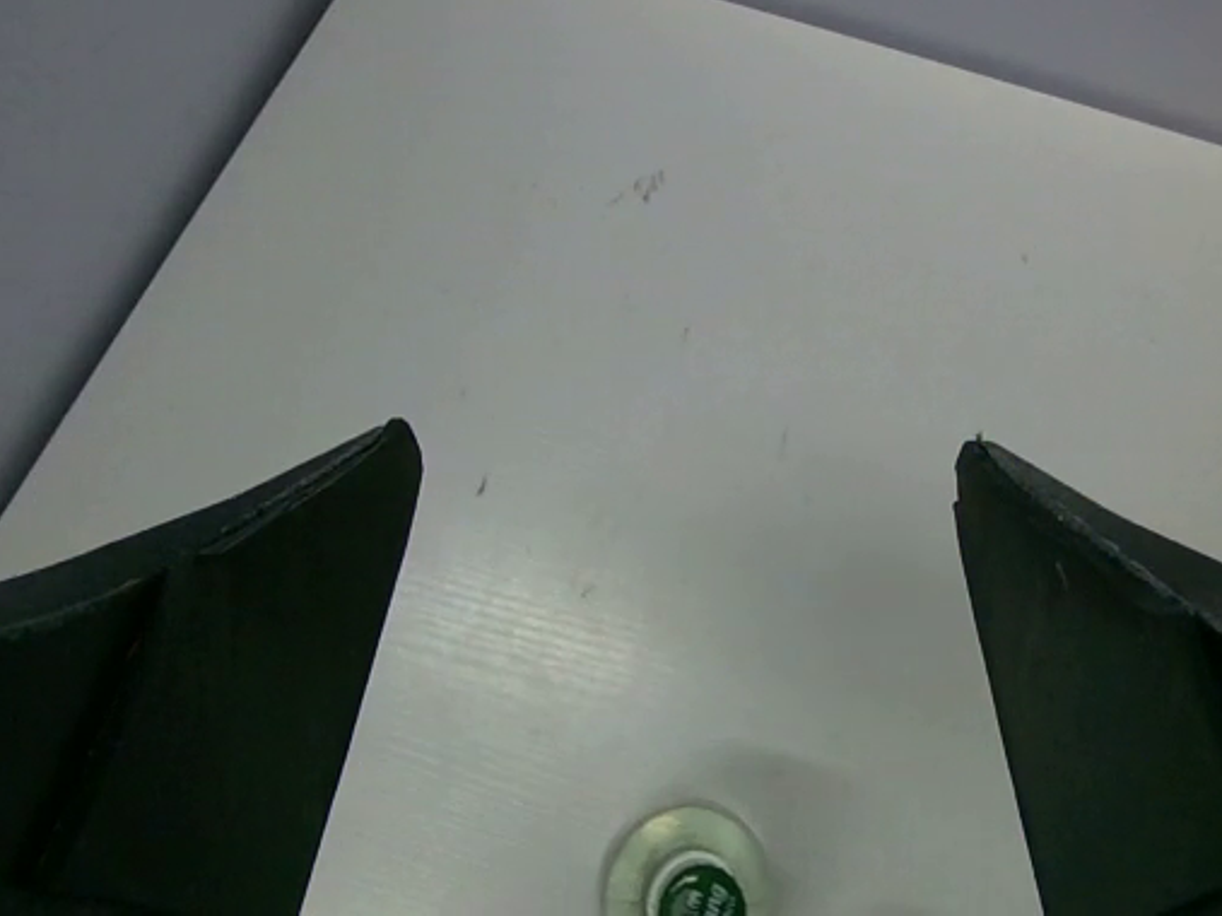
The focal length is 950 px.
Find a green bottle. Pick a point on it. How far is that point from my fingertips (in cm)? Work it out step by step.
Where the fingertips would meet: pixel (684, 455), depth ≈ 14.9 cm
Green bottle: pixel (690, 861), depth ≈ 29.5 cm
Forward = object depth − fingertip depth = 29.5 − 14.9 = 14.6 cm
Right of the fingertips ≈ -0.4 cm
Down from the fingertips ≈ 14.5 cm
Total distance = √(forward² + right² + down²) = √(14.6² + (-0.4)² + 14.5²) = 20.6 cm
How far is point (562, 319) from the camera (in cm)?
55.0
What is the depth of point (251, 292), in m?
0.535
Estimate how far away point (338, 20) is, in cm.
62.9
